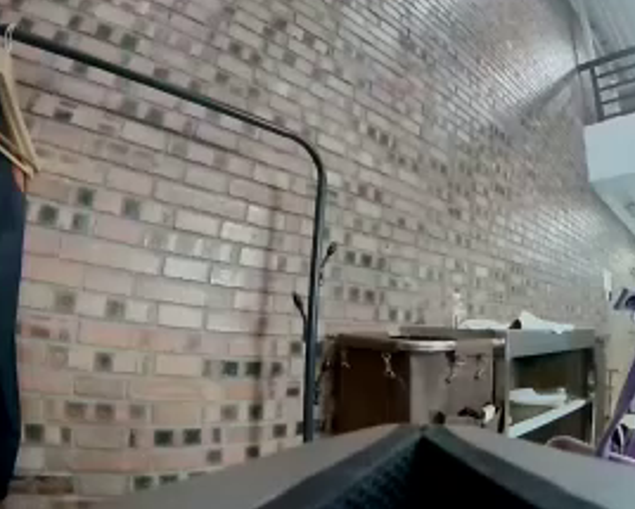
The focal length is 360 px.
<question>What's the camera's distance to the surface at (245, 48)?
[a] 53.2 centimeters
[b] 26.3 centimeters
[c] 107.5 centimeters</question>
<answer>c</answer>
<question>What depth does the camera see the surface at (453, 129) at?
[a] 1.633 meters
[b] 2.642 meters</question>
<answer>a</answer>
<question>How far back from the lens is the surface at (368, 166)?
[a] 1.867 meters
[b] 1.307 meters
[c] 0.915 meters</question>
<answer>b</answer>
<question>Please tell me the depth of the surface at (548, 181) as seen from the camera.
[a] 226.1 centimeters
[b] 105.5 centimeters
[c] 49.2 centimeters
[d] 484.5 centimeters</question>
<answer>a</answer>
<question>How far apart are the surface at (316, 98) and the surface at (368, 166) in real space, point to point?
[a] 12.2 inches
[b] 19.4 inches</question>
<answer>a</answer>
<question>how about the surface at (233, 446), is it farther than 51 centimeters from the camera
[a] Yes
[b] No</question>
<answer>a</answer>
